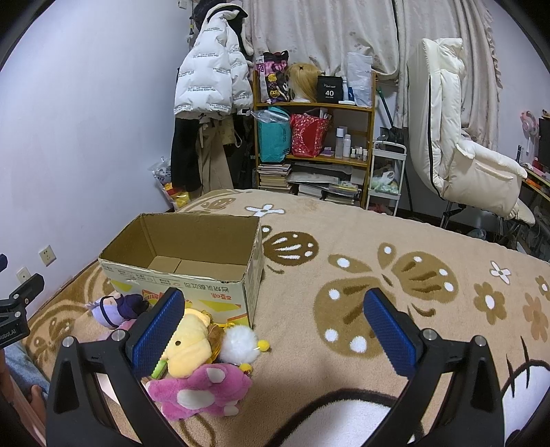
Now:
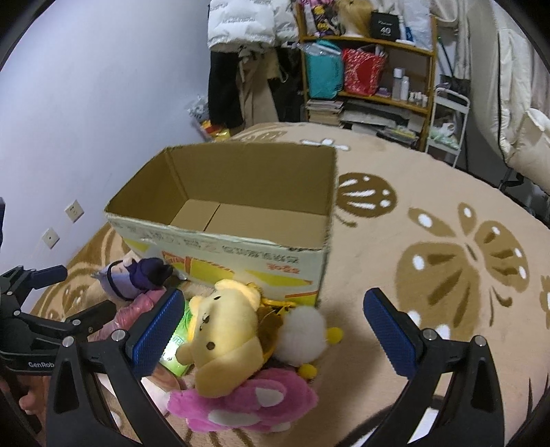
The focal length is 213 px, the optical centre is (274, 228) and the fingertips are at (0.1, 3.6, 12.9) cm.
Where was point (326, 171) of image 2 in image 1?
[252, 235]
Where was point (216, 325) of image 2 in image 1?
[181, 331]
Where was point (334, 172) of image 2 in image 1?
[255, 236]
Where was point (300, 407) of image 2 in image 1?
[242, 389]
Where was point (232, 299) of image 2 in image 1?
[191, 318]
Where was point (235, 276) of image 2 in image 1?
[193, 305]
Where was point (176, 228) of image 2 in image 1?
[155, 271]
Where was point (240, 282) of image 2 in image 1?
[196, 309]
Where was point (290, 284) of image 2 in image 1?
[228, 308]
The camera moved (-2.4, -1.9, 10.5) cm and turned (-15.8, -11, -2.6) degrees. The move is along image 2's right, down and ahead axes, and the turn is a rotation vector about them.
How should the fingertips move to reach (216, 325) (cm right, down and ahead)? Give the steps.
Match in image 1: (181, 331)
Lens distortion: too large to triangulate
Depth ~ 14.0 cm
Right of the camera ~ -4.2 cm
Down from the camera ~ 7.2 cm
Offset = (right, down, depth) - fingertips = (-4.2, 7.2, 14.0) - (0.1, 3.6, 12.9) = (-4.3, 3.6, 1.1) cm
Would closing now pinch that exact spot? no
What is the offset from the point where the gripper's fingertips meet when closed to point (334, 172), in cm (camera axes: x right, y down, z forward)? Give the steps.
Match in image 1: (255, 236)
Lens distortion: small
Corrected for the turn = (255, 236) rotated by (15.8, 11, 2.6) degrees = (297, 176)
Parallax in x = 297 - 334 = -37 px
Pixels from centre = 297 - 274 = 23 px
Depth = (focal length * move right - pixels from centre * move ahead) / parallax = (213 * (-2.4) - 23 * 10.5) / (-37) = (-511.2 - 241.5) / (-37) = -752.7 / (-37) = 20.3 cm
Right of the camera ~ 6.1 cm
Down from the camera ~ -5.7 cm
Offset = (right, down, depth) - fingertips = (6.1, -5.7, 20.3) - (0.1, 3.6, 12.9) = (6.0, -9.3, 7.4) cm
Would closing now pinch that exact spot? no
